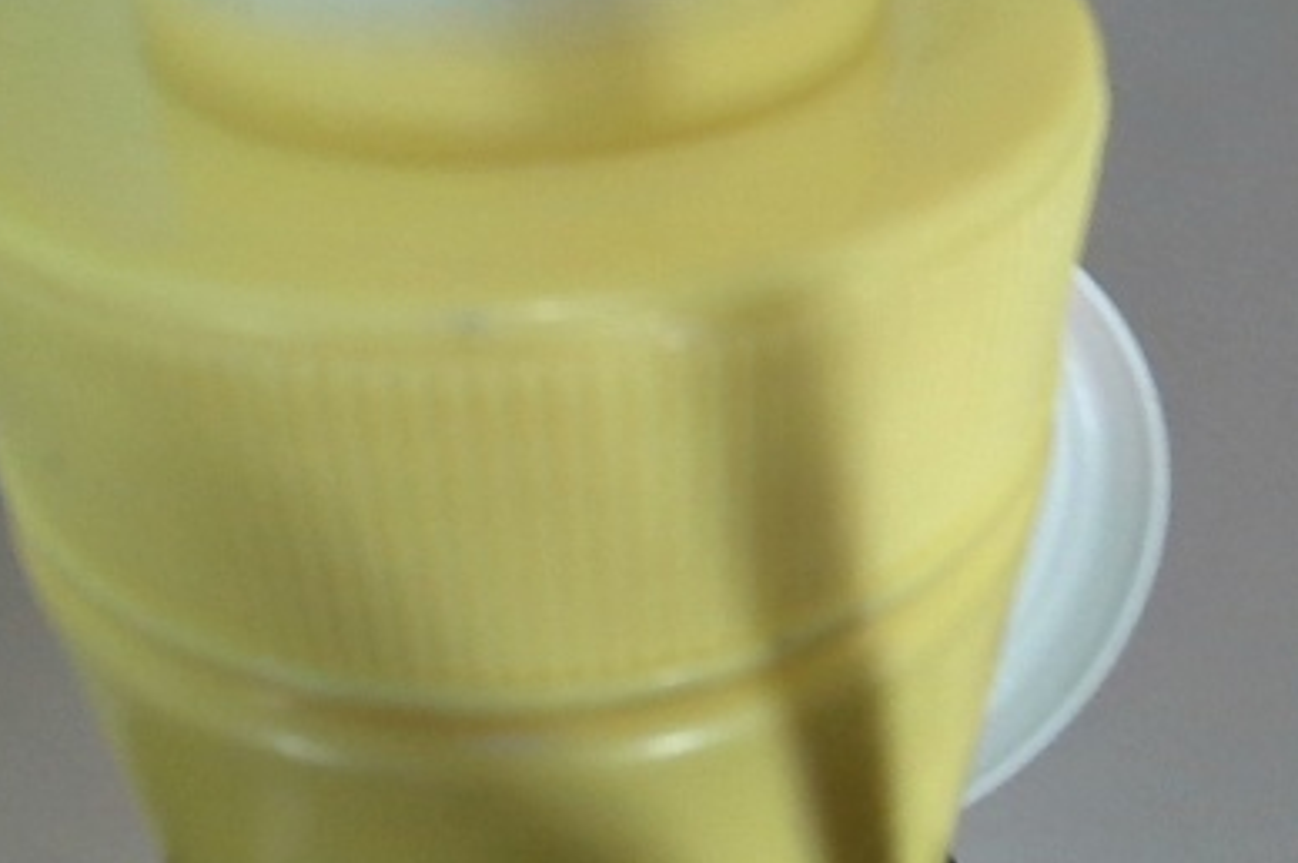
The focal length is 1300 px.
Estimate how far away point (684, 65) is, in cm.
12.8
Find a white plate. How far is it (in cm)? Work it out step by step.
Pixel: (1092, 560)
Edges: (1035, 538), (1156, 564)
Apparent size = √((1156 - 1035)² + (564 - 538)²) = 124 px
Real size ≈ 3.2 cm
Distance = focal length × real size / apparent size = 1300 × 3.2 / 124 = 33.5 cm
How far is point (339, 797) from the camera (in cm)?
7.9
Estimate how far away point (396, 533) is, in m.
0.070
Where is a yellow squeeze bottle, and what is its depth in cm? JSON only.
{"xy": [496, 225], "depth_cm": 8.5}
